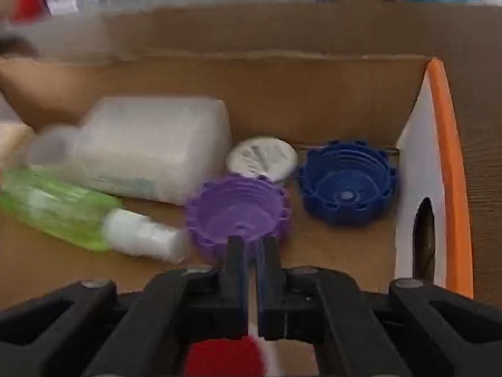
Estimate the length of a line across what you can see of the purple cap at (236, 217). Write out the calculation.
Actual size ≈ 5.2 cm
Opposite edges: (186, 217), (291, 217)
Size in the image = 291 - 186 = 105 px
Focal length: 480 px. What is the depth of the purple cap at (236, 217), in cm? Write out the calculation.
Depth = focal length * actual size / size in the image = 480 * 5.2 / 105 = 23.8 cm
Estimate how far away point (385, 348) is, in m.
0.065
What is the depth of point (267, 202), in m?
0.234
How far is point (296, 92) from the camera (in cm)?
26.9
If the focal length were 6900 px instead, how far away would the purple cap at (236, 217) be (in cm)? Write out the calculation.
Depth = focal length * actual size / size in the image = 6900 * 5.2 / 105 = 341.7 cm
